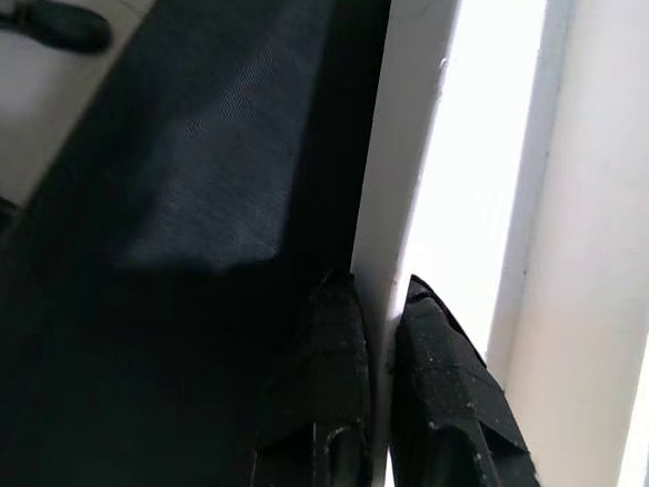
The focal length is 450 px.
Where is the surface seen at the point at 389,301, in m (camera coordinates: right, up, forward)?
(0.011, -0.010, 0.075)

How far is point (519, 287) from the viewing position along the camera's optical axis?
0.141 meters

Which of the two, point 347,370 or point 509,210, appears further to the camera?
point 509,210

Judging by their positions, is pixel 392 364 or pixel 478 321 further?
pixel 478 321

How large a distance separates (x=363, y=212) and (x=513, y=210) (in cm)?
6.8

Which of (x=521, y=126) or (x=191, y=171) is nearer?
(x=191, y=171)

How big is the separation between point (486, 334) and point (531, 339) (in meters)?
0.013

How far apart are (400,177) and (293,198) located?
37 millimetres

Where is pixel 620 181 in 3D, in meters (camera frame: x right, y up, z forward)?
(0.085, 0.018, 0.126)

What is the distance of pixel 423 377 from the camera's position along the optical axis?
6.5 cm

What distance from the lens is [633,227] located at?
12.0 cm

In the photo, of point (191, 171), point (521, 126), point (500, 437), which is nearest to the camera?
point (500, 437)

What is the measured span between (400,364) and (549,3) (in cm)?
13.4

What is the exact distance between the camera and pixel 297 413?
61mm

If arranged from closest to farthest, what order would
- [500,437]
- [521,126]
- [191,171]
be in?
[500,437] → [191,171] → [521,126]

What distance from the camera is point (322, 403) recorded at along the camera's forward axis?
0.199 ft

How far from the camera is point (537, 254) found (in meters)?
0.140

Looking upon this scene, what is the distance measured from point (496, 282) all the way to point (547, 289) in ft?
0.049

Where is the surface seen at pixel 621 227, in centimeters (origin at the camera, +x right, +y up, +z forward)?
(8.3, 0.5, 12.3)

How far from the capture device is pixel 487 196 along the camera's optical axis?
0.135m

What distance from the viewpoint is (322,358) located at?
66 millimetres

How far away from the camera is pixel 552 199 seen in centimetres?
14.0
